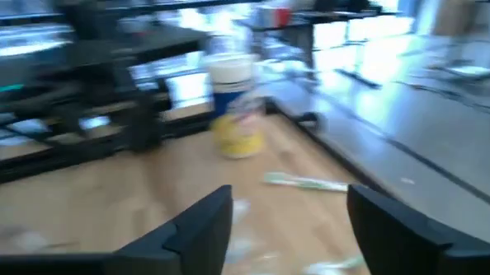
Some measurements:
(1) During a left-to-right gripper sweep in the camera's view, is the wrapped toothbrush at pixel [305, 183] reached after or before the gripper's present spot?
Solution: after
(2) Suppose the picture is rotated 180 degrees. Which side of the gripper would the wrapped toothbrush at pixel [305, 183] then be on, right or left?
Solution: left
